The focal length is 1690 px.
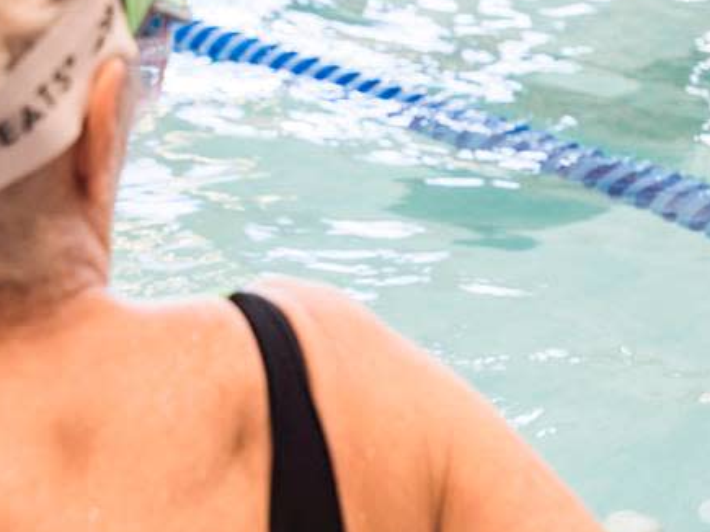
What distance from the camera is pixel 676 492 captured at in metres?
3.72

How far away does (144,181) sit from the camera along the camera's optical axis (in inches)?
190

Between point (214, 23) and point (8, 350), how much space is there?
4.93m

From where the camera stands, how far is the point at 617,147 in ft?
17.1

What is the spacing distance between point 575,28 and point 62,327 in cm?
507

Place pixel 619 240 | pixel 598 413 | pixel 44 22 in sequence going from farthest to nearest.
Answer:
pixel 619 240
pixel 598 413
pixel 44 22

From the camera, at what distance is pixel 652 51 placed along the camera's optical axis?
5943 mm

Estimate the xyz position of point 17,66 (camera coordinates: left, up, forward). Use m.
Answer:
(0.23, 0.13, 1.14)

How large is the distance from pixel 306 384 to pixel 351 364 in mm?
50

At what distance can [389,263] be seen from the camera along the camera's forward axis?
4.53 m

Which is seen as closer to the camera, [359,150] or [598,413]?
[598,413]

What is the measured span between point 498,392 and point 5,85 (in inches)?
117

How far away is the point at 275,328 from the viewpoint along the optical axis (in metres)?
1.31

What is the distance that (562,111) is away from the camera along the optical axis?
5.43 m

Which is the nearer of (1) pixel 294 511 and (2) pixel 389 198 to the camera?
(1) pixel 294 511

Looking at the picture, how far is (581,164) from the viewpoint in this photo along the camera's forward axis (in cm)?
503

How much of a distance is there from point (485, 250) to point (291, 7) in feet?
6.21

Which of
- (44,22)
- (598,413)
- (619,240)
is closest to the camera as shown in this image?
(44,22)

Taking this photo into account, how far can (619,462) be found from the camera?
12.5 ft

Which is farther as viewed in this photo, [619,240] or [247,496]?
[619,240]

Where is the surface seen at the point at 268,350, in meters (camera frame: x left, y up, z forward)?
(0.07, -0.06, 1.29)

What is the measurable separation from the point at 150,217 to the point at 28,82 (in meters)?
3.49

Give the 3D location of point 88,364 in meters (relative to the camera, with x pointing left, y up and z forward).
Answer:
(0.19, -0.07, 1.22)
